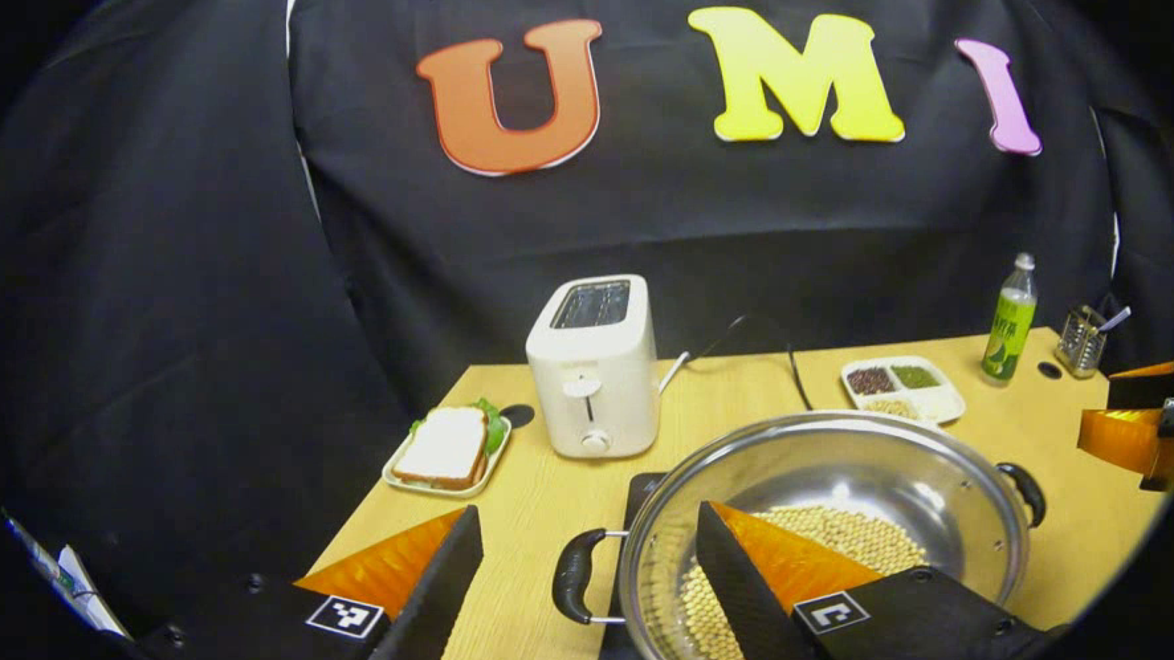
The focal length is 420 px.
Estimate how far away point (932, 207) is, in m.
0.535
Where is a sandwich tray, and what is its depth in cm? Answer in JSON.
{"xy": [407, 485], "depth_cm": 39.2}
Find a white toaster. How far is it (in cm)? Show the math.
Pixel: (590, 339)
Edge pixels: (534, 377), (654, 360)
Span in the image = √((654 - 534)² + (377 - 360)²) = 121 px
True span ≈ 11.9 cm
Distance from the camera = focal length × true span / span in the image = 420 × 11.9 / 121 = 41.3 cm
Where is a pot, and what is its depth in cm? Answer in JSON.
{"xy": [867, 463], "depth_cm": 27.3}
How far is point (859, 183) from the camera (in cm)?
55.2
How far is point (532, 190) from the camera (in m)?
0.625
